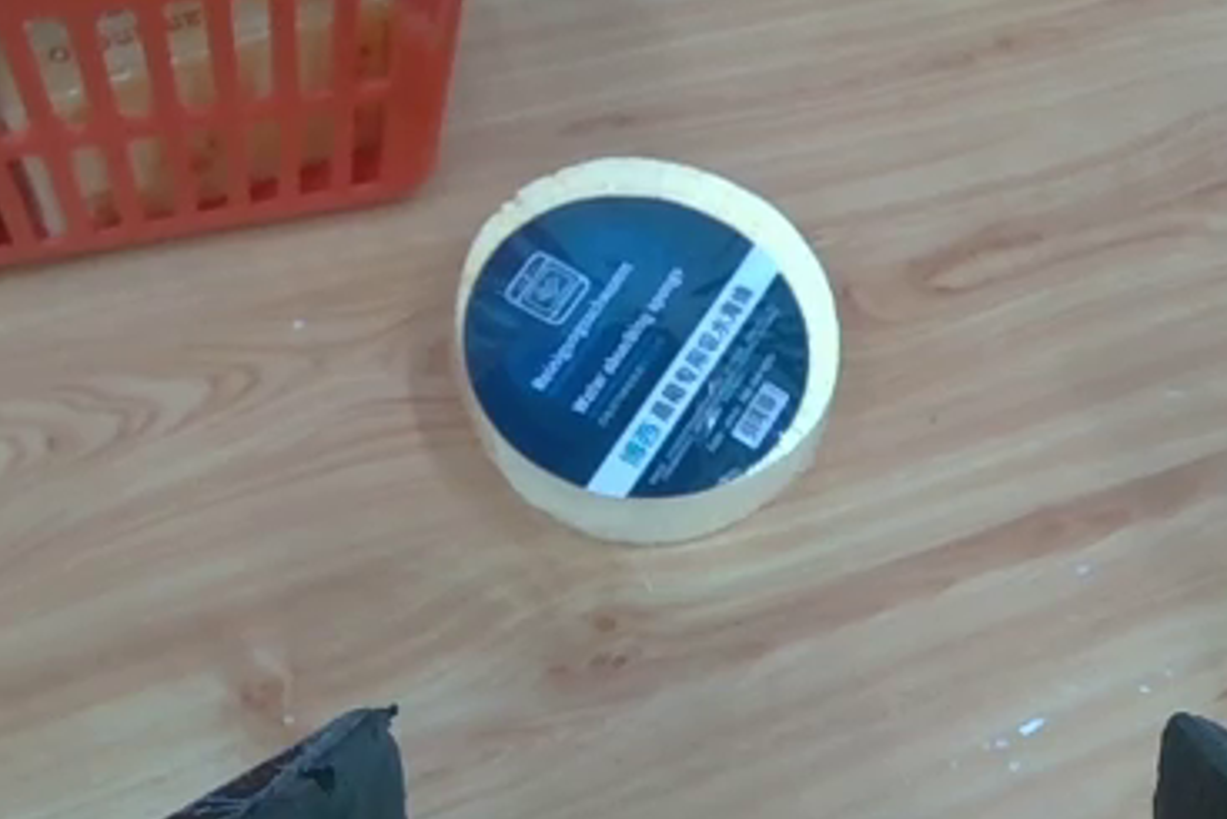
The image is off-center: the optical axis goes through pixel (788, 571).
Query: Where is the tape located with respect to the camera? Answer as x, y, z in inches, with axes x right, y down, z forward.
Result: (-1.5, -2.4, 15.5)
